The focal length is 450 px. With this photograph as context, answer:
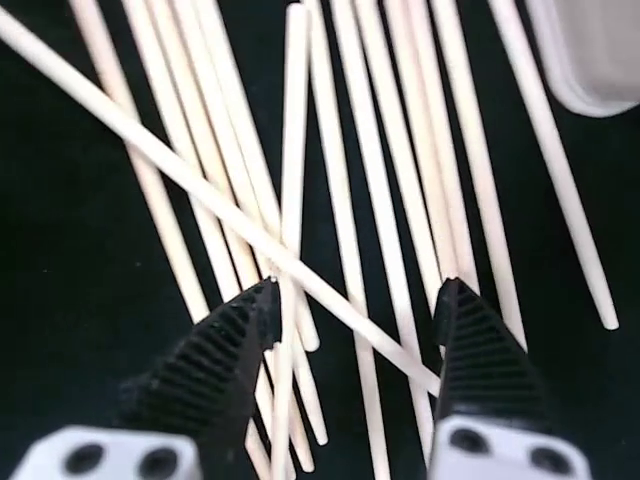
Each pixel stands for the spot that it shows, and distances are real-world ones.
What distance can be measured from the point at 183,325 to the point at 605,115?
145 millimetres

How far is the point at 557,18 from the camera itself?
126 millimetres

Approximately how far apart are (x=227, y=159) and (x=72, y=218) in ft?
0.160

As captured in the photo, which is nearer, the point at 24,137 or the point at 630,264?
the point at 24,137

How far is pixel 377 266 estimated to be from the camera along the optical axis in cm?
14.4

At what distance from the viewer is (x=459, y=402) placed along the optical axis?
0.083 m

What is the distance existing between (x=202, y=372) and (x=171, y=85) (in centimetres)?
7.8

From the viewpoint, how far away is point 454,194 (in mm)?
138

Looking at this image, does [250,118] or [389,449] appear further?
[389,449]

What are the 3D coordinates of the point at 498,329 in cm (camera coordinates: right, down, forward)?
(4.2, 2.2, 10.4)

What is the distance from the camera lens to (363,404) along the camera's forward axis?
0.158 m

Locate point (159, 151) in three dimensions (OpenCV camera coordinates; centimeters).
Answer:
(-4.3, -2.3, 12.7)

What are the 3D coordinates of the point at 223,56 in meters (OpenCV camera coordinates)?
(-0.025, -0.048, 0.124)

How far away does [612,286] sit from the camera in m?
0.154

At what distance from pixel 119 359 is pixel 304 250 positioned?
69 millimetres

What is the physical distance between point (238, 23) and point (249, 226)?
55 mm

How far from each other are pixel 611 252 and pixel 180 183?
0.139 m

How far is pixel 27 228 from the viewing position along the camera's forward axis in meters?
0.133

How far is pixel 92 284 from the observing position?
0.456 ft

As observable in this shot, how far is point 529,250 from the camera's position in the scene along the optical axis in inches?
5.83
